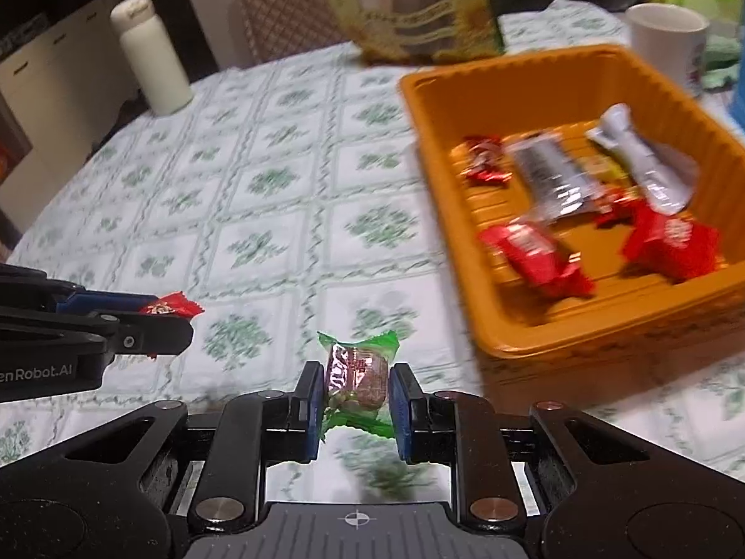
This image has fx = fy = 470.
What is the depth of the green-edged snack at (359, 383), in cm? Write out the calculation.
Physical size ≈ 2.6 cm
Edges: (358, 342), (361, 429)
Size in pixels = sqrt((361 - 358)^2 + (429 - 342)^2) = 87 px
Distance from the camera = focal length * physical size / size in pixels = 470 * 2.6 / 87 = 14.0 cm
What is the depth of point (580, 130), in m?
0.368
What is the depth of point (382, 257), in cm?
32.4
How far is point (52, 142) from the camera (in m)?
2.062
